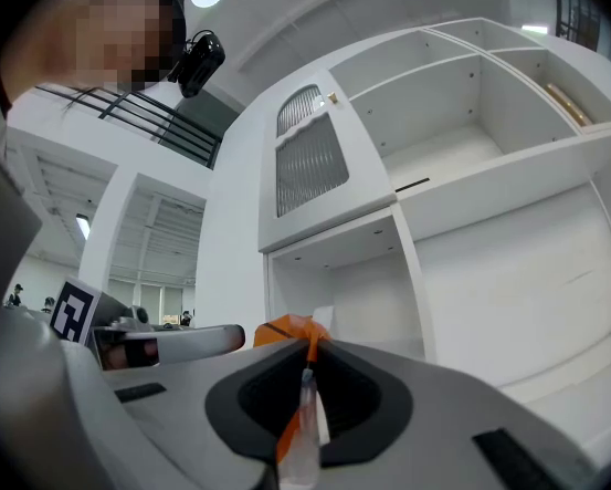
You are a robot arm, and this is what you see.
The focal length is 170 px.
depth reading for the spot at pixel column 410, row 164:
43 cm.
the spot at pixel column 225, row 278 depth:
96 cm.
est. distance the spot at pixel column 225, row 278 to the spot at pixel column 359, row 300:
83 cm.
the spot at pixel column 260, row 233 → the spot at pixel column 386, row 107 length:
46 cm.
viewer distance to the spot at pixel column 386, row 107:
34 cm.
estimated 3D distance, the spot at pixel column 308, row 142 to the spot at pixel column 410, row 164:
32 cm.
